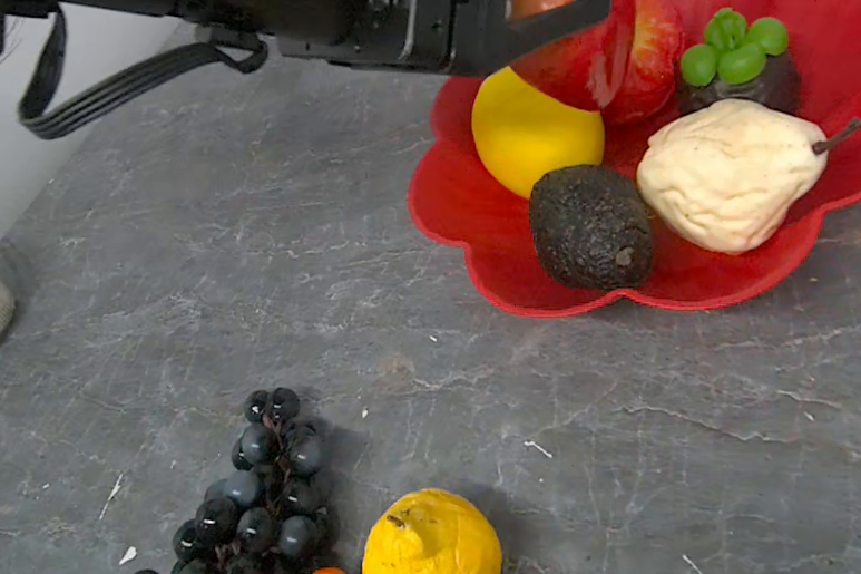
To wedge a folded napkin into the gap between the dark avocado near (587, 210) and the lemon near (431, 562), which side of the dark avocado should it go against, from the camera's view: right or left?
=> left
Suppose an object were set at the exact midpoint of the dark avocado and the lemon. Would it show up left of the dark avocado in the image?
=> yes
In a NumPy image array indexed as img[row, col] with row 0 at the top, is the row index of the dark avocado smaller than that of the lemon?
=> yes
